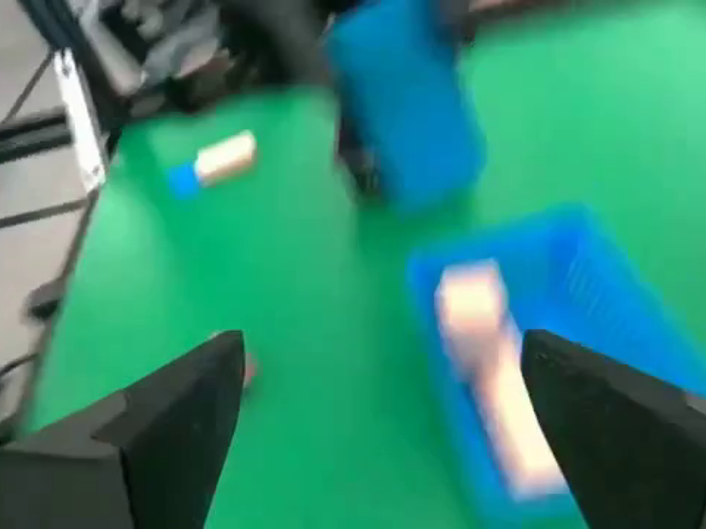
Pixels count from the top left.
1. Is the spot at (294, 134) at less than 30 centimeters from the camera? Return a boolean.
false
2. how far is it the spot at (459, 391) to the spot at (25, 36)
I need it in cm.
roughly 422.1 centimeters
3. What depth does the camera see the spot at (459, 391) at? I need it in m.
roughly 0.273 meters
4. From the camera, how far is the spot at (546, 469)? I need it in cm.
roughly 23.9 centimeters
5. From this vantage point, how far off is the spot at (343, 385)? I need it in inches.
roughly 12.1 inches
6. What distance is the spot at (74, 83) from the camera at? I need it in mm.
roughly 508 millimeters
